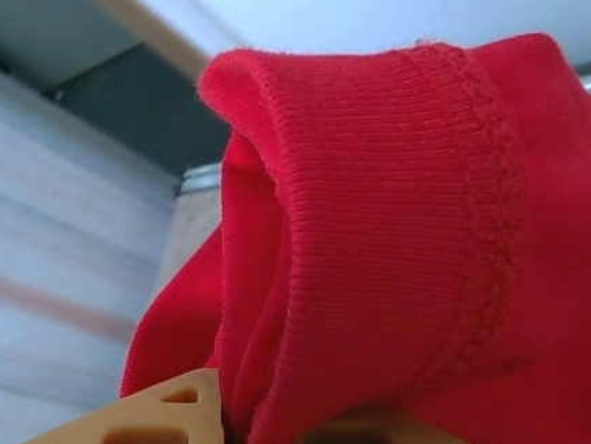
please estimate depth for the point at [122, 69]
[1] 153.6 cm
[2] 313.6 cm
2
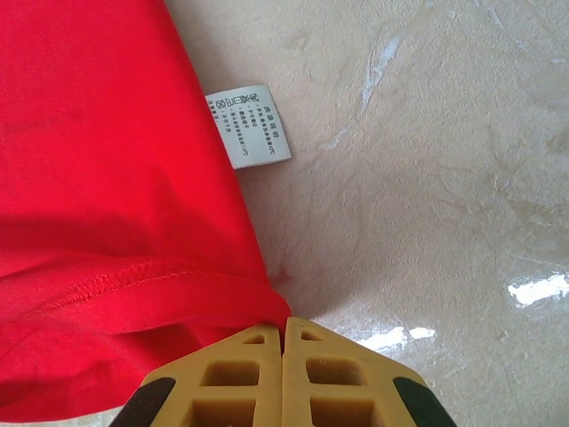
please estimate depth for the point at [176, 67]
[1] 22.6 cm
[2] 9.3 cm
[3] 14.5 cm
3
